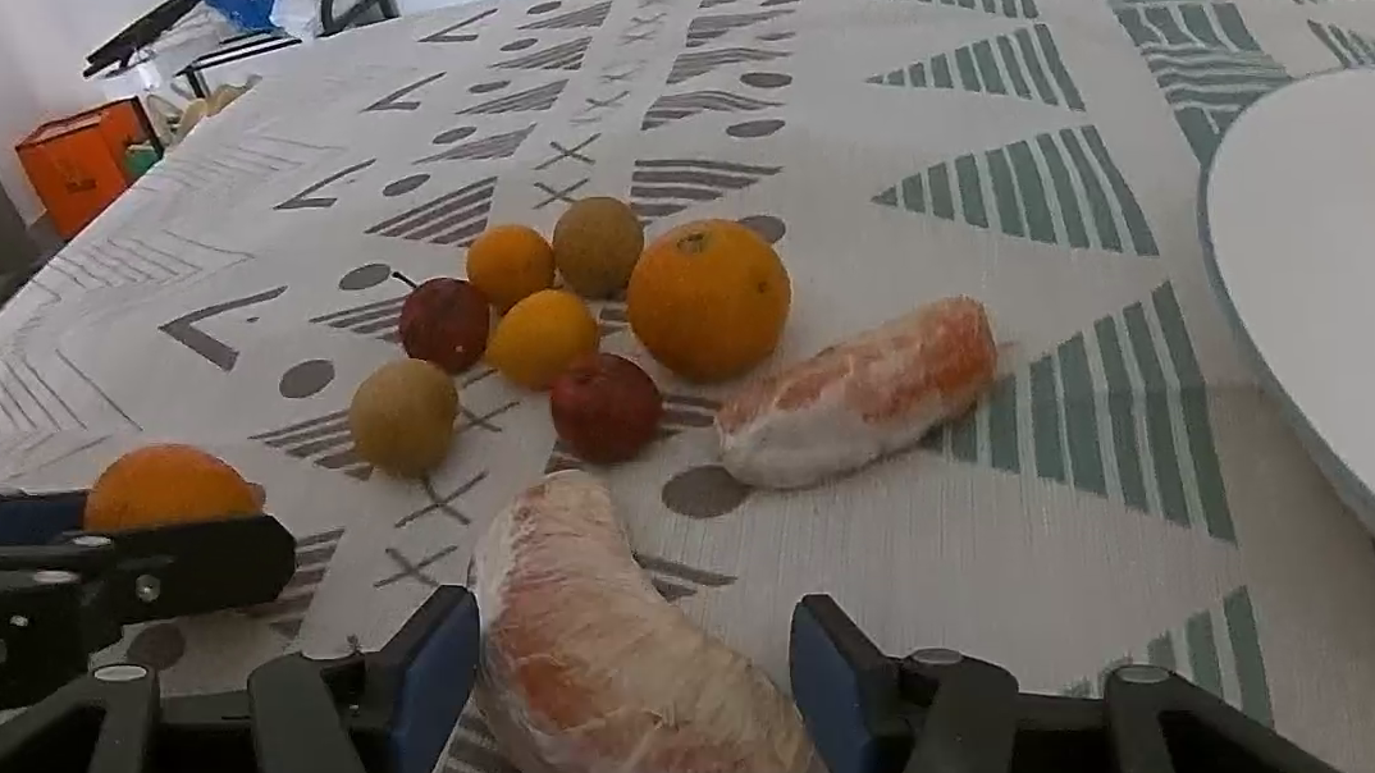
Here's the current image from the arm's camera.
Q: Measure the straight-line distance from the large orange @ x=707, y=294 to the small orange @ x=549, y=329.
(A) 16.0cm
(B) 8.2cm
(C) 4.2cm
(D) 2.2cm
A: (C) 4.2cm
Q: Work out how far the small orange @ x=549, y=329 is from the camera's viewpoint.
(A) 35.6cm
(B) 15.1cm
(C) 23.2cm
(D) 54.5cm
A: (C) 23.2cm
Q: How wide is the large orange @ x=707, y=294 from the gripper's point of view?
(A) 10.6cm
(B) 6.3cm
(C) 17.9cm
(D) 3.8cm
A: (D) 3.8cm
